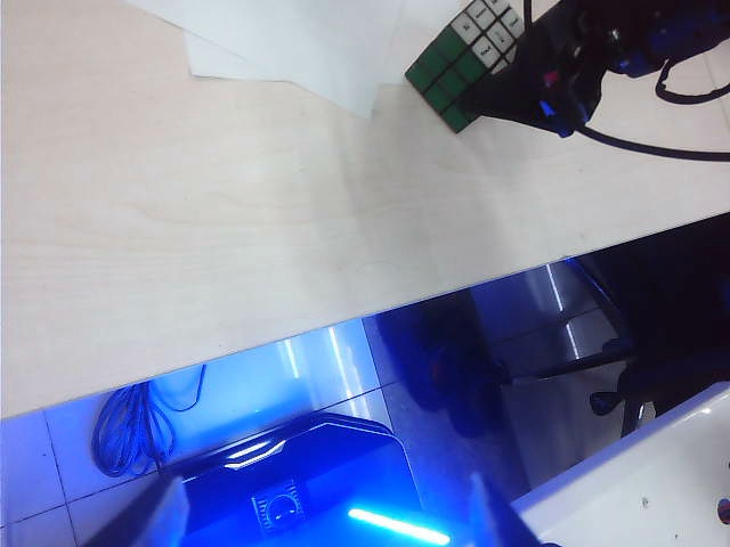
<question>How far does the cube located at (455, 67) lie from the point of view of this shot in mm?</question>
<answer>342 millimetres or so.</answer>
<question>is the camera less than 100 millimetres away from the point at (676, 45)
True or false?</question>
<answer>false</answer>
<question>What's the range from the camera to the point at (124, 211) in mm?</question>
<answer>Its depth is about 282 millimetres.</answer>
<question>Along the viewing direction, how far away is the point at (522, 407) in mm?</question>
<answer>About 1213 millimetres.</answer>
